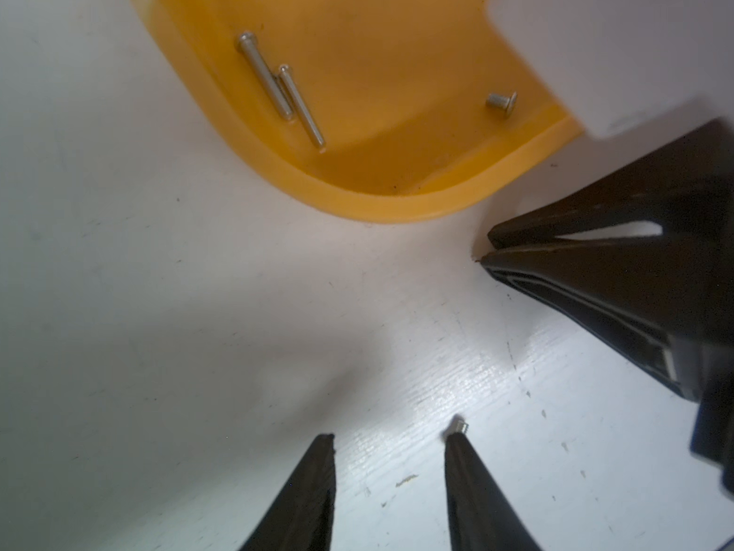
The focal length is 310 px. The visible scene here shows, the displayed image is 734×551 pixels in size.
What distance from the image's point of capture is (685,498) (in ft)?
0.490

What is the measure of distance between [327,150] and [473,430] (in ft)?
0.442

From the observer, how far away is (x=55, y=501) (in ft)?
0.444

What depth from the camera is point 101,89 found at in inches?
5.32

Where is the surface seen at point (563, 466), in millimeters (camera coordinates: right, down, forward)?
(95, 86, 145)

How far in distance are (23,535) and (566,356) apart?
0.236 meters

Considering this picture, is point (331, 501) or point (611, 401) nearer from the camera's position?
point (331, 501)

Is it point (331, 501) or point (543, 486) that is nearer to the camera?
point (331, 501)

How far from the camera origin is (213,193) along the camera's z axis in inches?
5.37

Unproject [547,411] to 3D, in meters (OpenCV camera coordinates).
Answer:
(0.087, 0.061, 0.145)

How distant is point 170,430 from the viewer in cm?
13.6

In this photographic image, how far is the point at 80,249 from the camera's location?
0.443ft

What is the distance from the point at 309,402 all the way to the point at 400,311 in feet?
0.174

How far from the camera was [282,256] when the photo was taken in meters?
0.138

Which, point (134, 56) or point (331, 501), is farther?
point (134, 56)

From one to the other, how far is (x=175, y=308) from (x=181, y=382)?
29mm

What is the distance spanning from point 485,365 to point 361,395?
58 mm

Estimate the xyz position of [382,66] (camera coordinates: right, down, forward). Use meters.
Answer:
(0.008, -0.087, 0.138)

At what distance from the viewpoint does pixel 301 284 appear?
0.138 metres

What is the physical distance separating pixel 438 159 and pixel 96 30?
148 mm

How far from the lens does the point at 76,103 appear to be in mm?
135
